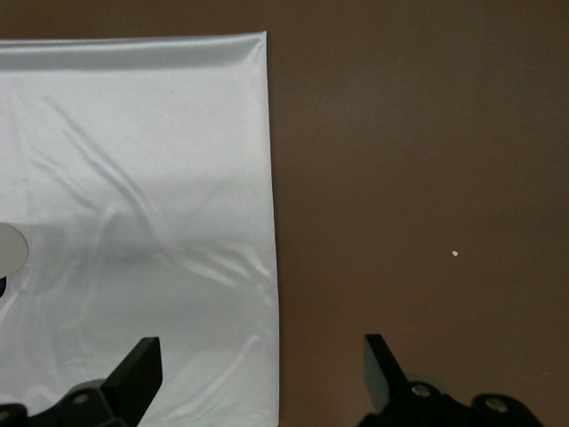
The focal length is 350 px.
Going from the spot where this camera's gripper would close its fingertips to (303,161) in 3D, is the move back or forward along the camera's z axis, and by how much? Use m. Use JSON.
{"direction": "forward", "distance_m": 0.382}

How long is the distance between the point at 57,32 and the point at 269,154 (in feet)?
1.192

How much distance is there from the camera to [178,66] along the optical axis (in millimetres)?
517

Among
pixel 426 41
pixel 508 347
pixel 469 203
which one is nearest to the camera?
pixel 426 41

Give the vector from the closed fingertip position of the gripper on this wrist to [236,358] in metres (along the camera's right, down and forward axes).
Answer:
(-0.080, 0.199, 0.453)

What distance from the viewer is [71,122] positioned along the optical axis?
1.752 ft

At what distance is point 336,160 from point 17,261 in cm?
55.8

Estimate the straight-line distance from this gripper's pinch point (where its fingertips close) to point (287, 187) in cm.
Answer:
40.5

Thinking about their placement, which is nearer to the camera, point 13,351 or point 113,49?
point 113,49

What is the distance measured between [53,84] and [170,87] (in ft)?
0.588

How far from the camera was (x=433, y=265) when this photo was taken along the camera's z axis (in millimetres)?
580

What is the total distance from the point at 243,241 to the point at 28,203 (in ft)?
1.172

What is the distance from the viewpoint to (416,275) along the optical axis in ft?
1.916

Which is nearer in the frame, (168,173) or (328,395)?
(168,173)

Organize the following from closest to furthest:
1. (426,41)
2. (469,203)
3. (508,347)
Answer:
(426,41) → (469,203) → (508,347)

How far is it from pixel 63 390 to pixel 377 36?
0.814 metres

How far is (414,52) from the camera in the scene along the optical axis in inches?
20.13

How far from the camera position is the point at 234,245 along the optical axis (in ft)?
1.886

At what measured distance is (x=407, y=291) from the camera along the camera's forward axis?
59.0 centimetres

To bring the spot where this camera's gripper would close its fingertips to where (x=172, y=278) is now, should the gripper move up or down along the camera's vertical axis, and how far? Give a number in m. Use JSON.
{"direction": "down", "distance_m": 0.050}

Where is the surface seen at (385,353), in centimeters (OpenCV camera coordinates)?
(3.7, 5.2, 12.9)

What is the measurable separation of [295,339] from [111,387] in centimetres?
52.8

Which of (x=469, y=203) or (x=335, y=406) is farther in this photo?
(x=335, y=406)

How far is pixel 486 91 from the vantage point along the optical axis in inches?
20.56

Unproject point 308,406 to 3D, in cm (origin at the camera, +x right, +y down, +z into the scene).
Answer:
(4.0, 35.9, 63.9)

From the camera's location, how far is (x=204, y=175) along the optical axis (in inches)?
21.71

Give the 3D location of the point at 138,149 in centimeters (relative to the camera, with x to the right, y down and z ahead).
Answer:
(-23.5, -10.3, 54.3)
